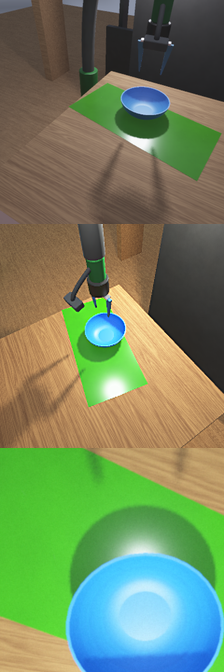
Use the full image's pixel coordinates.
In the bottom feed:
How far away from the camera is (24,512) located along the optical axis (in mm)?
301

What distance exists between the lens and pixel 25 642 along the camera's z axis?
0.32 meters

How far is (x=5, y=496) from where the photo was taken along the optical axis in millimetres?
303

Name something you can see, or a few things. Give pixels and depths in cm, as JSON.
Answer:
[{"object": "bowl", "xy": [145, 626], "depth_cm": 28.4}]

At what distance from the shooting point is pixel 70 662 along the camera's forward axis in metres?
0.31

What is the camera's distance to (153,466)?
0.902 feet
